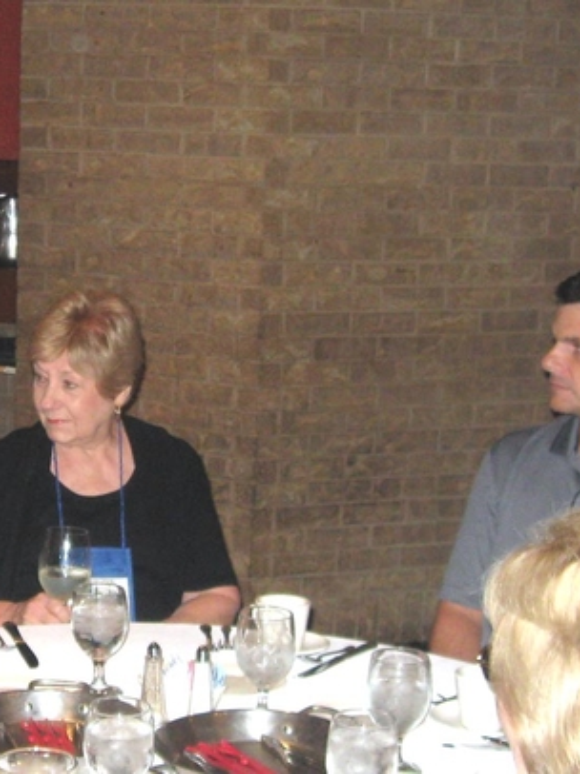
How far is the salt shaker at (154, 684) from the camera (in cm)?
245.1
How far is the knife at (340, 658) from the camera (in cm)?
280.0
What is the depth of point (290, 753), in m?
2.316
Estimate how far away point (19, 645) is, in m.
2.818
